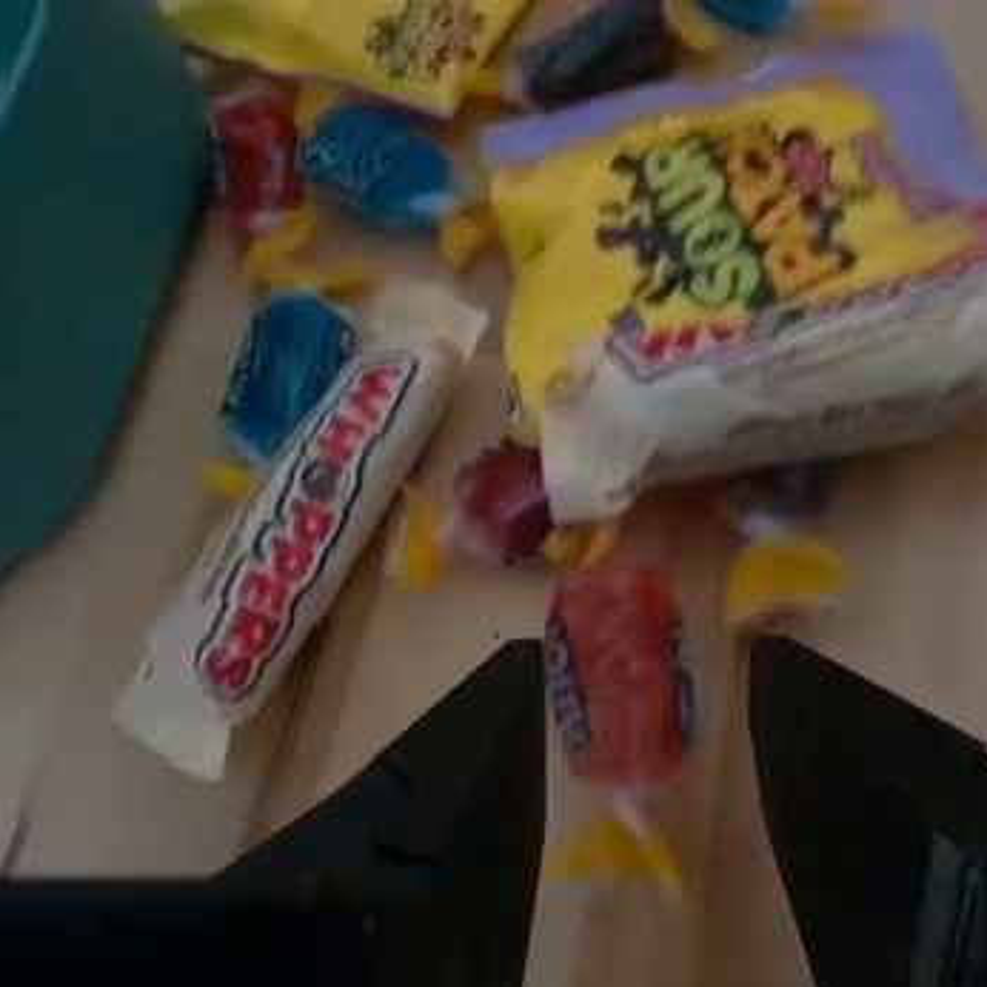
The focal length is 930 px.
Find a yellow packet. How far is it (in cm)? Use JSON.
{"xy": [403, 47], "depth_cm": 17.9}
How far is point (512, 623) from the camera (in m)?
0.140
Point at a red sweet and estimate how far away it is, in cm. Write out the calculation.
Location: (617, 666)
Endpoints: (602, 564), (632, 788)
Apparent size = sqrt((632 - 602)**2 + (788 - 564)**2) = 226 px
Real size ~ 3.0 cm
Distance = focal length * real size / apparent size = 930 * 3.0 / 226 = 12.3 cm
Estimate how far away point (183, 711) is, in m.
0.130
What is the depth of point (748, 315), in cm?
13.1
